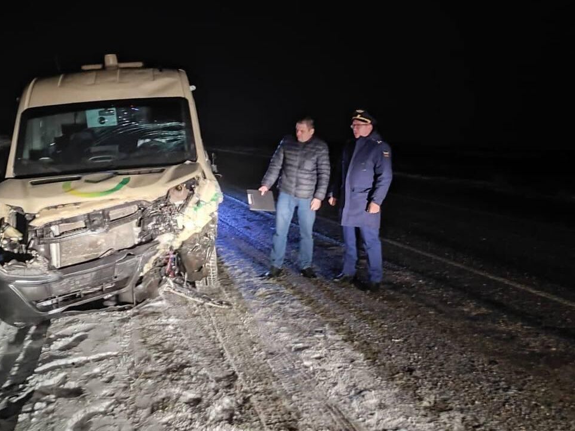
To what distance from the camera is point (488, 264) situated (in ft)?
20.2

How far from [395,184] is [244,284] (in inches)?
394

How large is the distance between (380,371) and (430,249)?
12.1ft

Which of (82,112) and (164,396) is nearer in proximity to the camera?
(164,396)

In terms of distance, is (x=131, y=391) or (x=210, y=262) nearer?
(x=131, y=391)

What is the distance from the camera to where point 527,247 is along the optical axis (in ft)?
22.9

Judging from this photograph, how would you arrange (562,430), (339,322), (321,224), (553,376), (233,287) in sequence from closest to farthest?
(562,430), (553,376), (339,322), (233,287), (321,224)

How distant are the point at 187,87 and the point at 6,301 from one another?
9.84 ft

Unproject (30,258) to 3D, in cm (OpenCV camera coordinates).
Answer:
(-224, 37, 373)

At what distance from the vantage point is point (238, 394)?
3237 millimetres

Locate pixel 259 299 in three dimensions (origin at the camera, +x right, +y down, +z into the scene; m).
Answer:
(-0.32, 0.93, 4.88)

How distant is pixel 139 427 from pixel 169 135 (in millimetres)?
3093

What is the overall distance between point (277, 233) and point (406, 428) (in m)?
3.00

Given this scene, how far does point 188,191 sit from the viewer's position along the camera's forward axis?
4219mm

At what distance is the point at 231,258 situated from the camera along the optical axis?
631 centimetres

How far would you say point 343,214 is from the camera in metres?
5.08

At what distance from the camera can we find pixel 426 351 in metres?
3.86

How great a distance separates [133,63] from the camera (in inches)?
228

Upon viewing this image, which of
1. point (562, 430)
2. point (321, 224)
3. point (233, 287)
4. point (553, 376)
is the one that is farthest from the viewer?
point (321, 224)

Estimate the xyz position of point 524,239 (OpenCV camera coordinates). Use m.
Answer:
(3.95, 0.41, 7.46)

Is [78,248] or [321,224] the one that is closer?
[78,248]

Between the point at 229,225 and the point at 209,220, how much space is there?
4007 mm

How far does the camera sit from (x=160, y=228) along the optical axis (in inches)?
163
